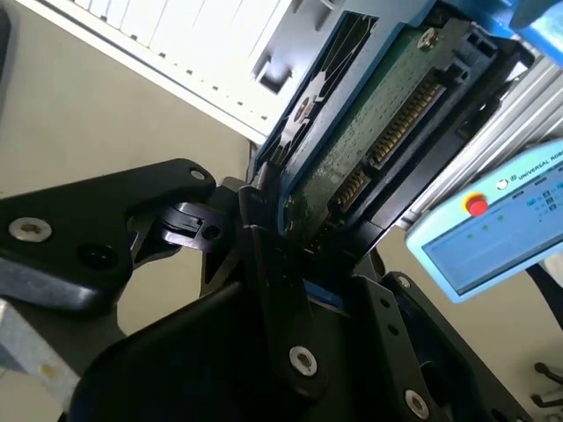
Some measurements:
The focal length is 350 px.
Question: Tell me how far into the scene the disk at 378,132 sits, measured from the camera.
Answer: 3.8 inches.

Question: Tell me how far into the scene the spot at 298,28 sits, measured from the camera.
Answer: 17.4 inches.

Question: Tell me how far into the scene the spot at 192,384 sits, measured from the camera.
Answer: 2.4 inches.

